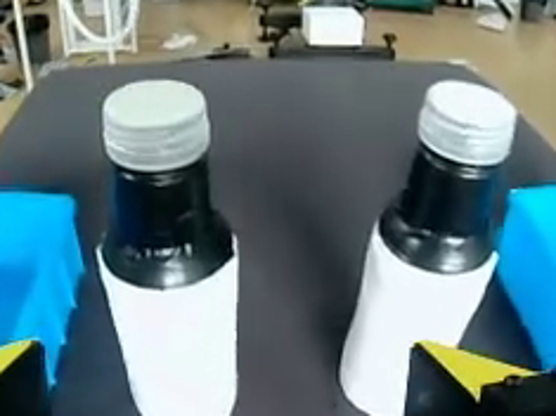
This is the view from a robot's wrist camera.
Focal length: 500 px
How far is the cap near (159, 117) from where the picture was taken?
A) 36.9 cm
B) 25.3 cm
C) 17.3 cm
C
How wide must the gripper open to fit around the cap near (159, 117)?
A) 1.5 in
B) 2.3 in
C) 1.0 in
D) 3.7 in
A
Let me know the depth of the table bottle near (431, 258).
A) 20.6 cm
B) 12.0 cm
A
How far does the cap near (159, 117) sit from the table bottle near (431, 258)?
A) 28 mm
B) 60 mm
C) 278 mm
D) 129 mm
D
